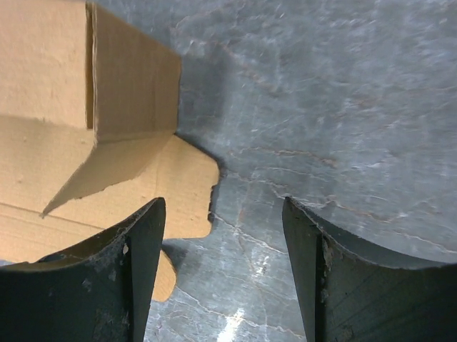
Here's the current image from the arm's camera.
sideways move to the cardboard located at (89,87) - Left 5.3 centimeters
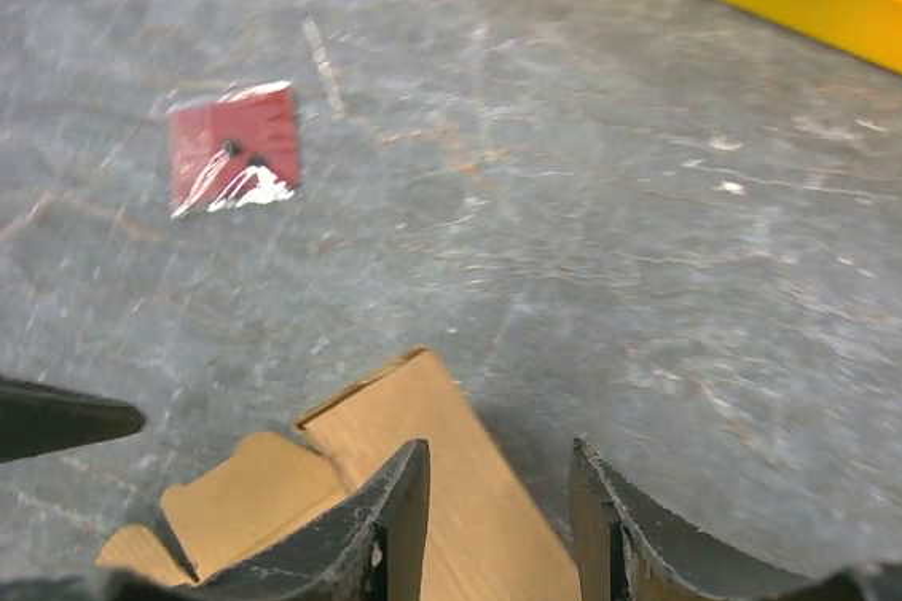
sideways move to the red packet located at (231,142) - Left 14.5 centimeters
